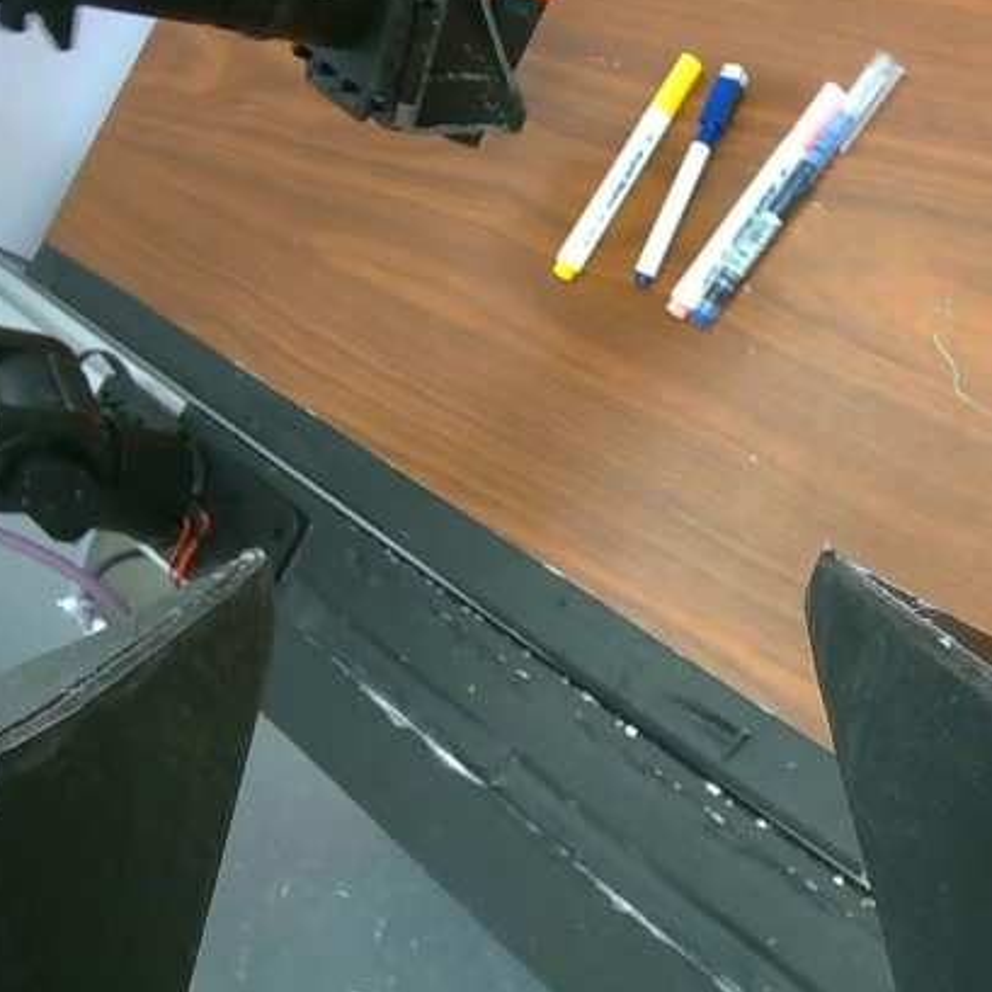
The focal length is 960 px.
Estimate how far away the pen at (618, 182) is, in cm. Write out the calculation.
Real size ≈ 12.4 cm
Endpoints: (560, 278), (695, 56)
Size in the image = √((695 - 560)² + (278 - 56)²) = 260 px
Distance = focal length × real size / size in the image = 960 × 12.4 / 260 = 45.8 cm
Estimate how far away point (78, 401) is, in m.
0.458
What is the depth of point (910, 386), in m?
0.387
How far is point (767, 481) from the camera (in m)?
0.407
